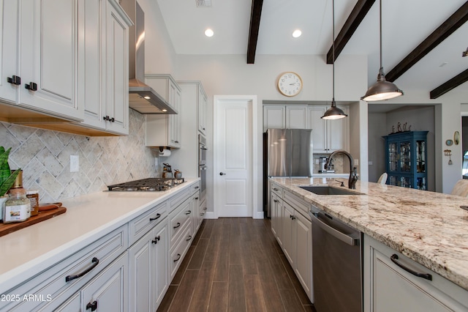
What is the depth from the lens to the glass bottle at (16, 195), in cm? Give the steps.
Edges: (20, 170), (20, 222)
Real size across the view: about 23.2 cm
Apparent size = 222 - 170 = 52 px
Focal length: about 190 px
Depth = focal length * real size / apparent size = 190 * 23.2 / 52 = 84.8 cm
